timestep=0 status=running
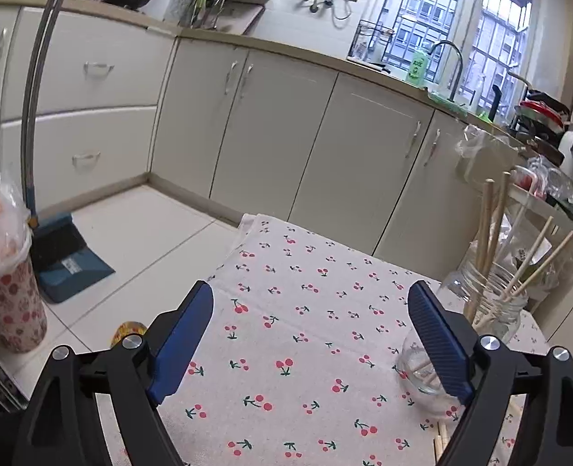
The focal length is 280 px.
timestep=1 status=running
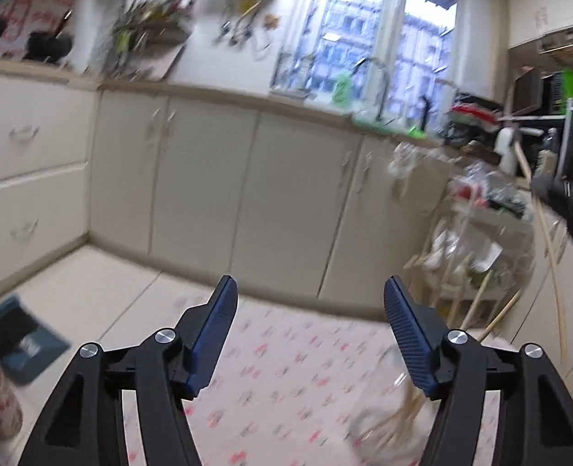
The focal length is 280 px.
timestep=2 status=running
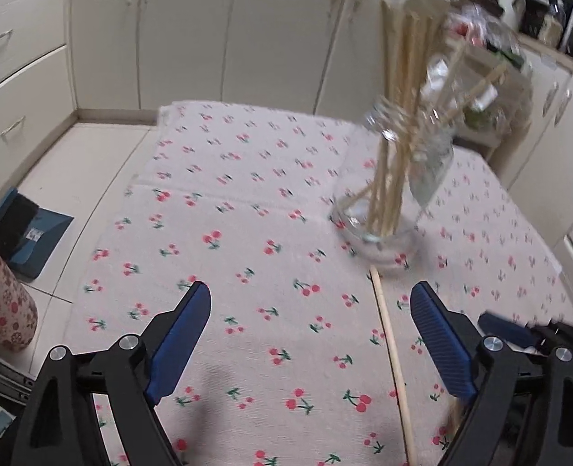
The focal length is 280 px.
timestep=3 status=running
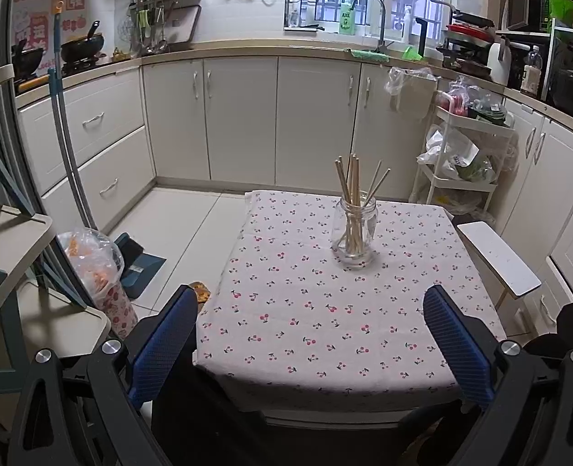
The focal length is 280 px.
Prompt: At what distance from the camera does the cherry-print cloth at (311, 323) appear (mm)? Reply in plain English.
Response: The cherry-print cloth at (311, 323) appears at a camera distance of 419 millimeters.

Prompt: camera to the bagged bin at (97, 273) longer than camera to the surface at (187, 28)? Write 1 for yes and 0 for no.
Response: 0

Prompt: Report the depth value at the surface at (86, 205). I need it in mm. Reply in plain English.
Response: The camera's distance to the surface at (86, 205) comes out to 720 millimeters.

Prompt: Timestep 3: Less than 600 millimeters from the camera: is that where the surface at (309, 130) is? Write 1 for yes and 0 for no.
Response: 0

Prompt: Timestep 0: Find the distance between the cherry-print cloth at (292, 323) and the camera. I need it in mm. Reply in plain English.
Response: The range from the camera to the cherry-print cloth at (292, 323) is 243 millimeters.

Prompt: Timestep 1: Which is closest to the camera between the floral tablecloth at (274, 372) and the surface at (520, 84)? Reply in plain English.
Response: From the camera's viewpoint, the closer of the floral tablecloth at (274, 372) and the surface at (520, 84) is the floral tablecloth at (274, 372).

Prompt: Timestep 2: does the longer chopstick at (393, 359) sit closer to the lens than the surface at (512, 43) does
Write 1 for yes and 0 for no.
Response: 1

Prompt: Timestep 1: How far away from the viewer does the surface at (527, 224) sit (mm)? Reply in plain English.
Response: The distance between the lens and the surface at (527, 224) is 729 millimeters.

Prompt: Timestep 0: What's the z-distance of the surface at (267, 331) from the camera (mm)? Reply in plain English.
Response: Measured from the camera, the surface at (267, 331) is 224 millimeters away.

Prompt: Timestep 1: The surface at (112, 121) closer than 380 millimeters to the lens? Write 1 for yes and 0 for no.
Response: 0

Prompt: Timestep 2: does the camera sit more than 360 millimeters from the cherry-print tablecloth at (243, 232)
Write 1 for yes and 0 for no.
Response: 0

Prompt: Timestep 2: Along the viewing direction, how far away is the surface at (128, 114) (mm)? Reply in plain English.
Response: As far as I can tell, the surface at (128, 114) is 1005 millimeters from the camera.

